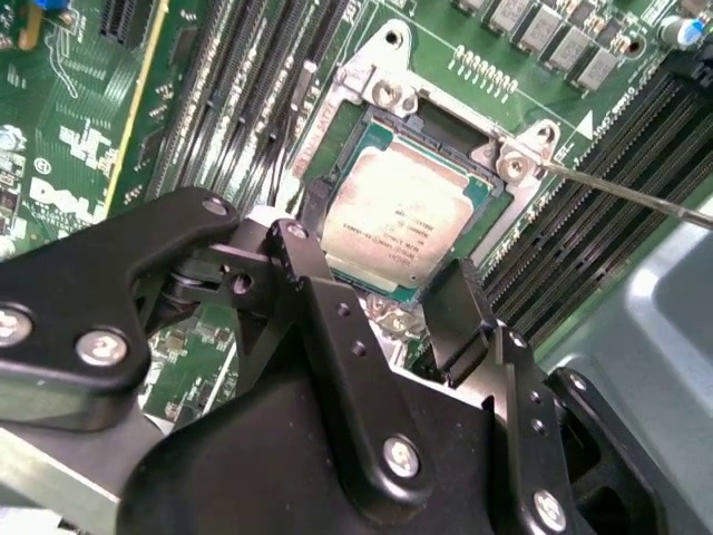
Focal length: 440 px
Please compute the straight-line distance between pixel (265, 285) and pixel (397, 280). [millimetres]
Straight line: 62 millimeters.
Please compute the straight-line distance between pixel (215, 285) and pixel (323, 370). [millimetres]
Straight line: 43 millimeters.
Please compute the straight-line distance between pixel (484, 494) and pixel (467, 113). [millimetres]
Straight line: 102 millimeters.
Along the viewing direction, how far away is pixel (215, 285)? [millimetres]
Its depth is about 106 millimeters.
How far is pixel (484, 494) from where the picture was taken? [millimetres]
Somewhere near 73 millimeters.
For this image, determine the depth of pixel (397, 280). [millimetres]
Approximately 159 millimeters.
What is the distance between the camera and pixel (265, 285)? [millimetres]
Around 109 millimeters.
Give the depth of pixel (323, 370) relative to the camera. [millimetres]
Approximately 76 millimeters.
